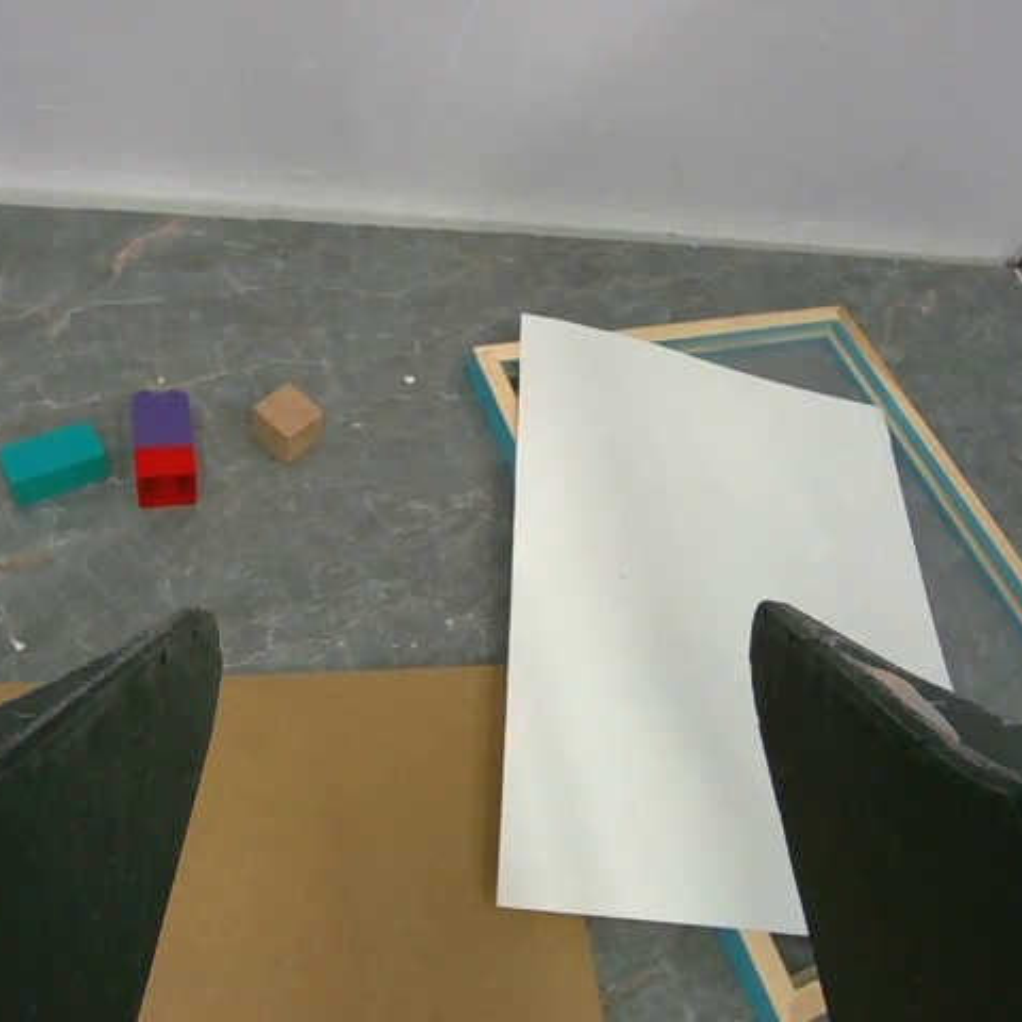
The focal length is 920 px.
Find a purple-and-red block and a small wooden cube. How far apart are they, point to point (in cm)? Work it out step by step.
Purple-and-red block: at (162, 426), depth ≈ 51.2 cm
Small wooden cube: at (288, 416), depth ≈ 54.1 cm
Offset in the image plane ≈ 6.4 cm
Depth offset = 54.1 - 51.2 = 2.9 cm
Total distance = sqrt(offset in the image plane^2 + depth offset^2) = sqrt(6.4^2 + 2.9^2) = 7.0 cm
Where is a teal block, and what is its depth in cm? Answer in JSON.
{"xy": [56, 463], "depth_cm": 49.2}
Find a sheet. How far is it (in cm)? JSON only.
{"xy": [707, 477], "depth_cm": 63.7}
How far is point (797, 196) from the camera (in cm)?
79.5
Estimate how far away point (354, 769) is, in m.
0.466
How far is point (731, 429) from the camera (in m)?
0.668
